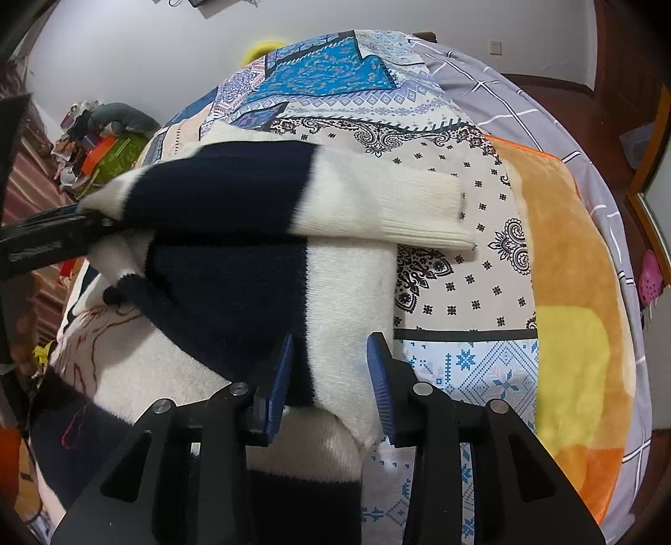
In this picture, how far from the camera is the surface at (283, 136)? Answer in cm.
Estimated at 21.4 cm.
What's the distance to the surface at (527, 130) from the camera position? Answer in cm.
Close to 20.8 cm.
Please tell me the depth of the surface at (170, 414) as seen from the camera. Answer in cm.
About 6.2 cm from the camera.
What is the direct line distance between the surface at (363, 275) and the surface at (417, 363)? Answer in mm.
Approximately 64 mm.
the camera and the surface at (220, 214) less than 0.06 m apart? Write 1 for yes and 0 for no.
0
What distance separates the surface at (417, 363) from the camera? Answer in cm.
The depth is 14.4 cm.
